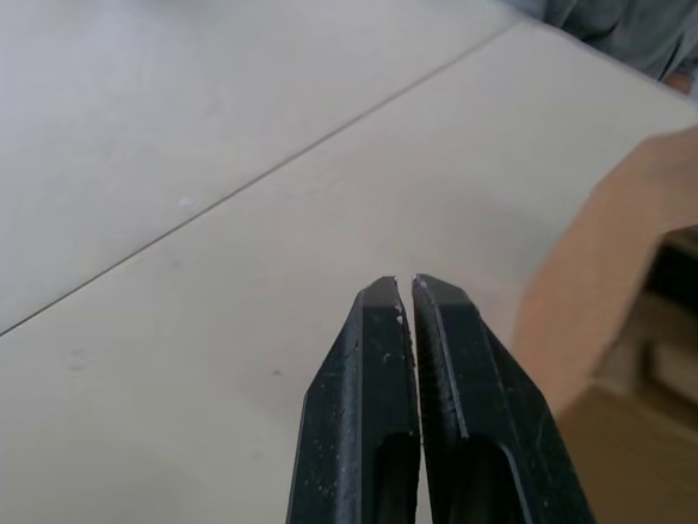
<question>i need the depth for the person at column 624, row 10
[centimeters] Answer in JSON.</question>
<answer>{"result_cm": 77.2}</answer>
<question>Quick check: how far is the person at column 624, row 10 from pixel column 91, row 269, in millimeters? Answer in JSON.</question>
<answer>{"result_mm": 927}</answer>
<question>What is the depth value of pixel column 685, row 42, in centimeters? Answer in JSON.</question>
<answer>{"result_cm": 80.0}</answer>
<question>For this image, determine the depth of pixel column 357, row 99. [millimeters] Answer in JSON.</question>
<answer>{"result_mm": 310}</answer>
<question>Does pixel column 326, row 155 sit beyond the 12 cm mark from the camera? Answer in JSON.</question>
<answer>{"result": true}</answer>
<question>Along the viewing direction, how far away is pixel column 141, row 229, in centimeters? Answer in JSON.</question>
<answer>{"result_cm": 20.2}</answer>
